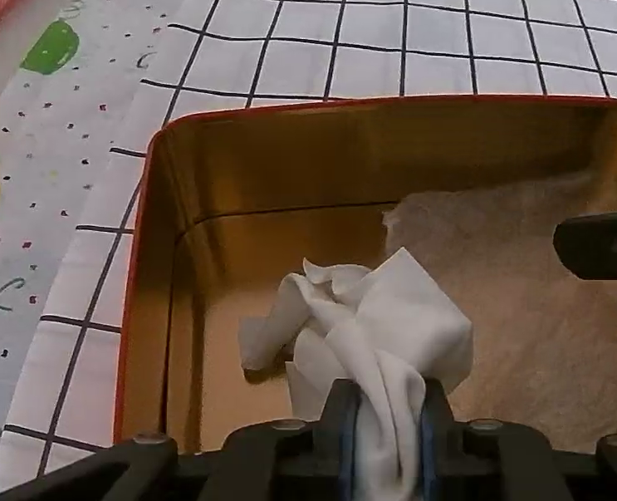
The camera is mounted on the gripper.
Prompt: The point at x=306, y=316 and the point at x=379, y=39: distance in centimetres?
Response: 22.0 centimetres

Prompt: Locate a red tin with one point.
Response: x=127, y=323

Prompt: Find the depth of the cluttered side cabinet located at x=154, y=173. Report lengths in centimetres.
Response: no cluttered side cabinet in view

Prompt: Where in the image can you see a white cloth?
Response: x=368, y=323

